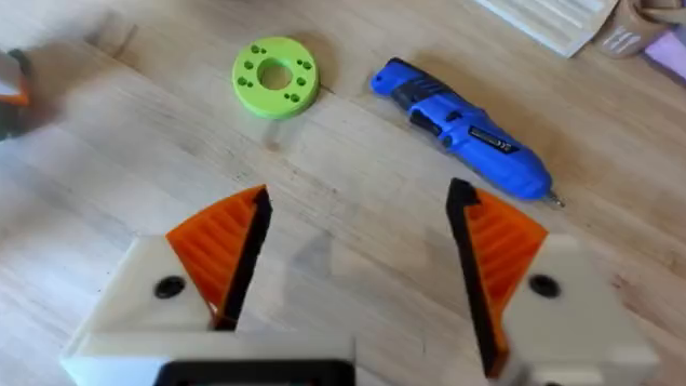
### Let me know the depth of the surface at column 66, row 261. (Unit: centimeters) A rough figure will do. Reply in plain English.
Roughly 39 centimetres.

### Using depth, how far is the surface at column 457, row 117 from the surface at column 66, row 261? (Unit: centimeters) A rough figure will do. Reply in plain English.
About 41 centimetres.

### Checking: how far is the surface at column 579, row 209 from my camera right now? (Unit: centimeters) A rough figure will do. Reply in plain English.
42 centimetres or so.

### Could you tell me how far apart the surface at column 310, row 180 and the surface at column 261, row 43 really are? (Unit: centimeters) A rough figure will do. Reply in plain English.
They're about 16 centimetres apart.

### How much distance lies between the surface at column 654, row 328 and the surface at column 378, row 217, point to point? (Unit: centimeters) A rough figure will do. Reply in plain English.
Just about 29 centimetres.

